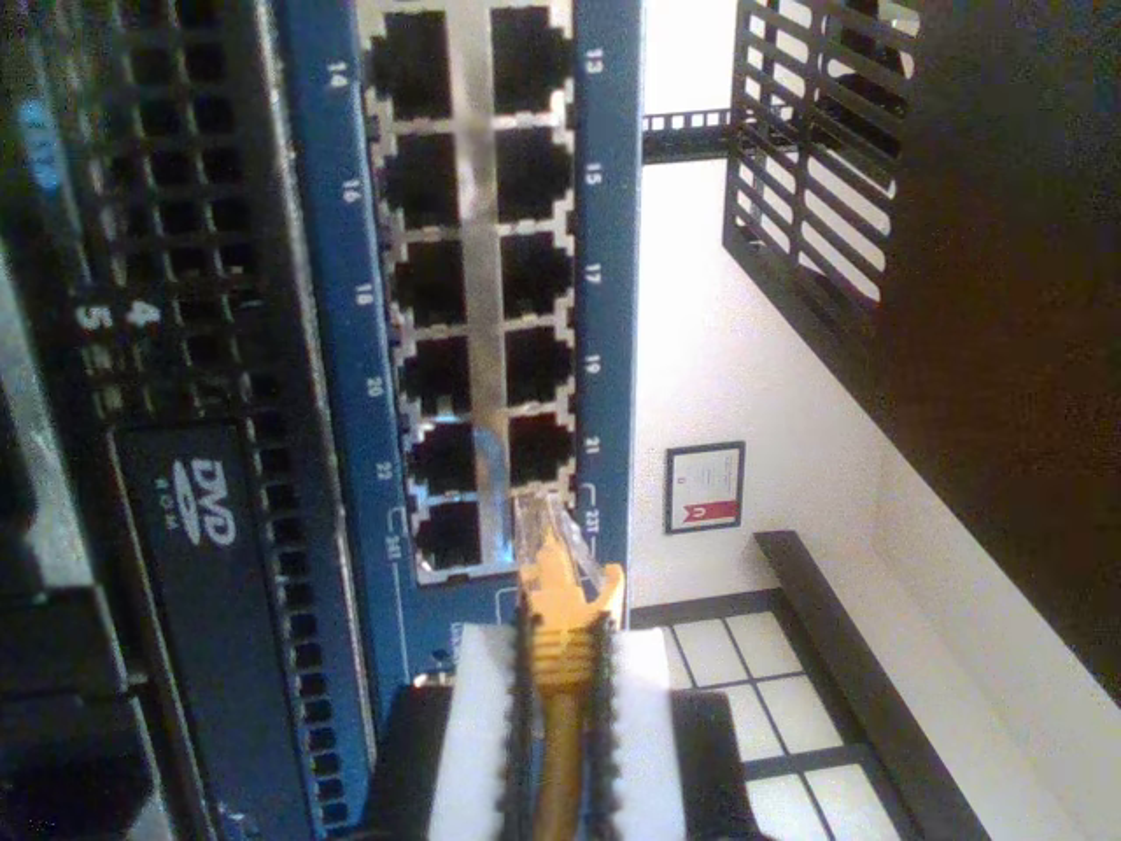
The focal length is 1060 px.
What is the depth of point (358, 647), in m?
0.163
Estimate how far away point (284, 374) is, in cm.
13.3
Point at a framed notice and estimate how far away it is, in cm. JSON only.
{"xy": [703, 473], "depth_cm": 347.8}
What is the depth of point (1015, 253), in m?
0.318
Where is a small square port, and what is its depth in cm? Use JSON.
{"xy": [535, 167], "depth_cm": 13.8}
